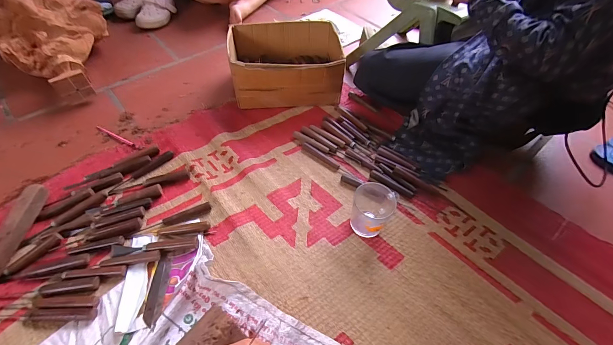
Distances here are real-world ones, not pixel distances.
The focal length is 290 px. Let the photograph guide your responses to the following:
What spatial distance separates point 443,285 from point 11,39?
1.388 metres

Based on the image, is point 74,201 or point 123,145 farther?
point 123,145

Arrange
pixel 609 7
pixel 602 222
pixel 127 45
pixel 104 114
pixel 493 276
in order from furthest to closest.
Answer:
pixel 127 45 > pixel 104 114 > pixel 602 222 > pixel 493 276 > pixel 609 7

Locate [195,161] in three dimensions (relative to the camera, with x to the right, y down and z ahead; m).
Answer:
(-0.291, -0.029, 0.770)

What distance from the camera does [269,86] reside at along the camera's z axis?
2.711 feet

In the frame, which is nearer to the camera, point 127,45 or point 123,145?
point 123,145

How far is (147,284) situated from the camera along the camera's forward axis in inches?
22.65

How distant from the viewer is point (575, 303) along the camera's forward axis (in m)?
0.583

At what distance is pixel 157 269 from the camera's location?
1.955 feet

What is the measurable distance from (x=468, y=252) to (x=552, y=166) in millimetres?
390

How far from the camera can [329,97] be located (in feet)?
2.933

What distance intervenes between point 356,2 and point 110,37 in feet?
3.382

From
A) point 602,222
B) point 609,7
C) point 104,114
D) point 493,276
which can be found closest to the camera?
point 609,7

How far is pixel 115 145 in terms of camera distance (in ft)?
2.615

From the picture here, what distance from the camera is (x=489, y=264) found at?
2.070ft

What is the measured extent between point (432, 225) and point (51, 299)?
0.793m

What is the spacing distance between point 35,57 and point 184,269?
34.79 inches

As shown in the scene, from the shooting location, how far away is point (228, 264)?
0.611 metres

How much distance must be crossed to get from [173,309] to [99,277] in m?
0.182

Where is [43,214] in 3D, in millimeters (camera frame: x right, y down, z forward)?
(-583, 93, 651)

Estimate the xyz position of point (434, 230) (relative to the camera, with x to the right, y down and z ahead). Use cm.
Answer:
(29.1, 13.3, 66.9)

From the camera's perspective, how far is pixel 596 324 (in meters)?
0.558
